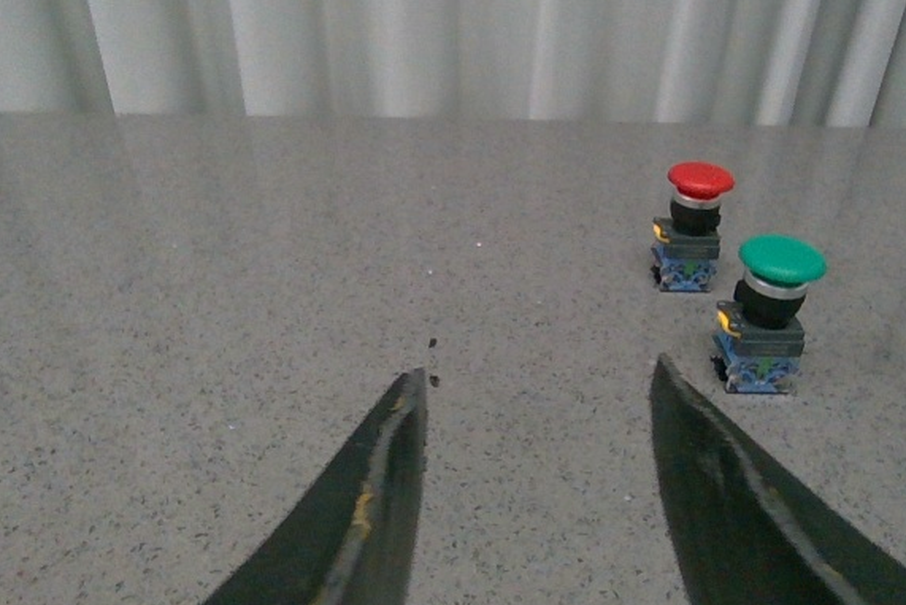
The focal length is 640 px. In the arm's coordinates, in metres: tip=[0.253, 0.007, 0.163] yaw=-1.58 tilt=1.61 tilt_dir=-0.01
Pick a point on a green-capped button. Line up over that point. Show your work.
Green-capped button: at (770, 313)
Where the gripper would land: below the picture
Error right in the picture ≈ 0.134 m
Error up in the picture ≈ 0.168 m
Picture right, in the arm's axes = (cos(yaw), sin(yaw)) = (cos(-1.58), sin(-1.58)) = (-0.009, -1.000)
Picture up, in the arm's axes = (-sin(yaw), cos(yaw)) = (1.000, -0.009)
Move = error right × picture right + error up × picture up = 0.134 × (-0.009, -1.000) + 0.168 × (1.000, -0.009) = (0.167, -0.136) m
Target = tip + move = (0.253, 0.007) + (0.167, -0.136) = (0.420, -0.129) m
Length of the move = √(0.167² + (-0.136)²) = 0.215 m
Lined up to begin with (within 0.02 m)? 0.215 ≥ 0.02, so no
